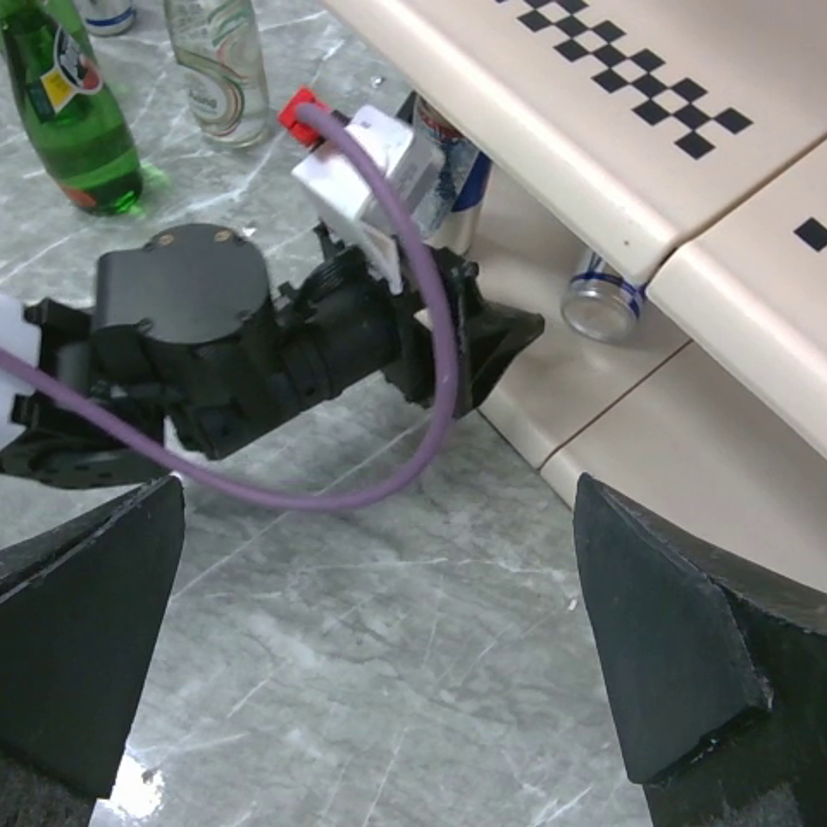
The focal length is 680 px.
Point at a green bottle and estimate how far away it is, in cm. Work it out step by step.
Pixel: (73, 121)
Edge pixels: (22, 119), (101, 84)
Size in the image = √((101 - 22)² + (119 - 84)²) = 86 px
True size ≈ 5.7 cm
Distance from the camera = focal length · true size / size in the image = 680 · 5.7 / 86 = 45.1 cm
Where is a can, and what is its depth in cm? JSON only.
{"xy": [448, 214], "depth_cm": 43.7}
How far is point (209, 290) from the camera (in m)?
0.26
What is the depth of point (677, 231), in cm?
25.9
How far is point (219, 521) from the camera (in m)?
0.44
